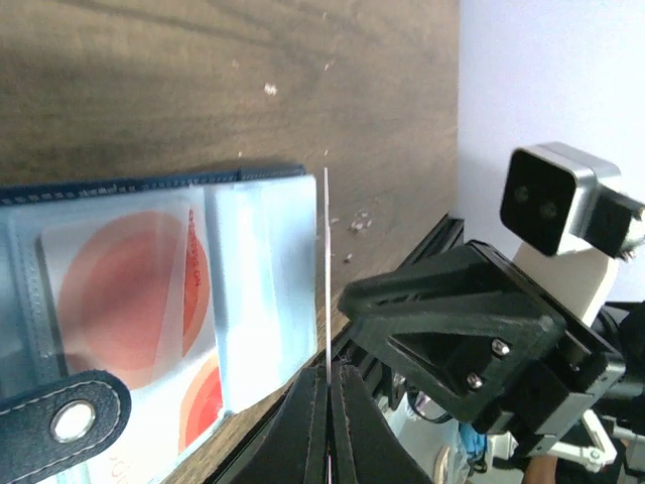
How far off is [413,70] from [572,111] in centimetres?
32.2

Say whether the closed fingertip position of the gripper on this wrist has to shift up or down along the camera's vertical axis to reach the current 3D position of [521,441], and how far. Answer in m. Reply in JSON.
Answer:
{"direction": "down", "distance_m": 0.056}

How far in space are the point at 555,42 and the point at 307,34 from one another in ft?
1.637

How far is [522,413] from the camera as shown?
0.585ft

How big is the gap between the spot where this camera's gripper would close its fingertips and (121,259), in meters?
0.068

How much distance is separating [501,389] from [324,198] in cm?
13.9

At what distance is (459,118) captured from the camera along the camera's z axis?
0.624 meters

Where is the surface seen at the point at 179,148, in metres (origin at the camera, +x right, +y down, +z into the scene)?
(-0.053, -0.035, 0.142)

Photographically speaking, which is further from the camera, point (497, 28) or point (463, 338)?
point (497, 28)

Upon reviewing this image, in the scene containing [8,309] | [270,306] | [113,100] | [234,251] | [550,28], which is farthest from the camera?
[550,28]

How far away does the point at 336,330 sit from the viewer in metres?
0.272

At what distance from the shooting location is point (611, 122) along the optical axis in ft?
1.782

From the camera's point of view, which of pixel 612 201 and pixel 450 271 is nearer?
pixel 612 201

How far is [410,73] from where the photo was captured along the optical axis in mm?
372

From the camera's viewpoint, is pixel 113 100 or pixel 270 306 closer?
pixel 113 100

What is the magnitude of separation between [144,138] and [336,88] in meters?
0.147

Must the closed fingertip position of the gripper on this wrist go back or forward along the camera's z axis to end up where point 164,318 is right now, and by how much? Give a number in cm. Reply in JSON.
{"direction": "forward", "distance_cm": 3.1}

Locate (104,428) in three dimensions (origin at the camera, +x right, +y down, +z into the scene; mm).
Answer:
(-56, 46, 98)

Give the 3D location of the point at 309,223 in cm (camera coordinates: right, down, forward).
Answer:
(-0.8, -1.1, 19.5)

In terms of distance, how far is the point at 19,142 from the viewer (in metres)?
0.098

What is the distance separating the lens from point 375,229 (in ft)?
1.053

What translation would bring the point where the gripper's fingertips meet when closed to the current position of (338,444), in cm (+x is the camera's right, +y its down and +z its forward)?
(0.1, -0.5, -3.6)

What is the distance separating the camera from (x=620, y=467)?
683 mm

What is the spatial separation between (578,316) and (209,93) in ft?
0.620

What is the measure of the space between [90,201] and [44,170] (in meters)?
0.014

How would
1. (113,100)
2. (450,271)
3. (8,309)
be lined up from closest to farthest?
(8,309)
(113,100)
(450,271)

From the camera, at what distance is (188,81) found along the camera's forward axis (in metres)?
0.143
